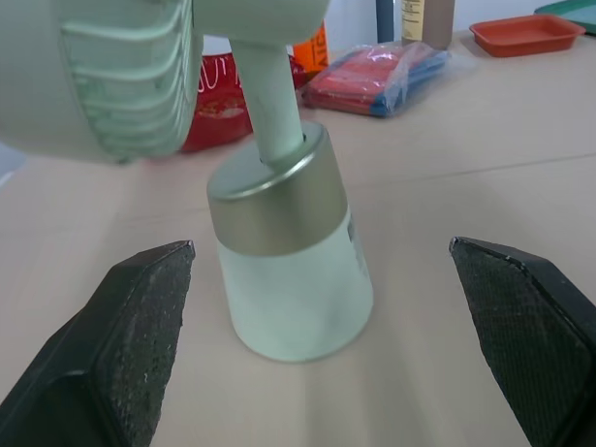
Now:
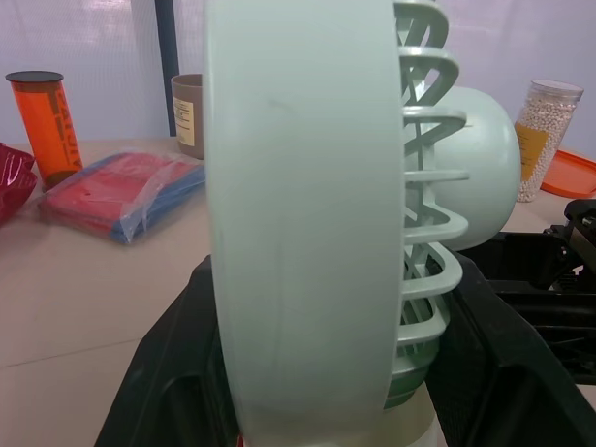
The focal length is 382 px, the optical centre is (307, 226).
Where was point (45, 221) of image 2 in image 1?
[309, 106]
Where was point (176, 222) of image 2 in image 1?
[423, 101]
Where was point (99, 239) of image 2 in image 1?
[358, 116]
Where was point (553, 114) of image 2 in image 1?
out of view
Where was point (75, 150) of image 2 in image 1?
[322, 49]
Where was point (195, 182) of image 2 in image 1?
[440, 61]
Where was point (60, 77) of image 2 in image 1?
out of view
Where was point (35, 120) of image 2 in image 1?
hidden
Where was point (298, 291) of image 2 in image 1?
out of view
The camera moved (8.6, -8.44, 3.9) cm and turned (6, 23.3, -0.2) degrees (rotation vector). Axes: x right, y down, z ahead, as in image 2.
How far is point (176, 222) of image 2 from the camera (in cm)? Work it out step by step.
Same point in image 1: (423, 101)
Lens distortion: small
Without the rotation = (423, 101) rotated by (-6, -23.3, 0.2) degrees = (263, 148)
Parallax in x = 263 − 176 = 87 px
Pixels from centre = 263 − 307 = -44 px
Depth = (focal length × move right − pixels from centre × move ahead) ÷ parallax = (382 × 8.6 − (-44) × 3.9) ÷ 87 = (3285.2 − (-171.6)) ÷ 87 = 3456.8 ÷ 87 = 39.7 cm
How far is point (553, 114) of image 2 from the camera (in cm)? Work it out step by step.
Same point in image 1: out of view, so can't triangulate
Depth by eye ≈ 43.3 cm
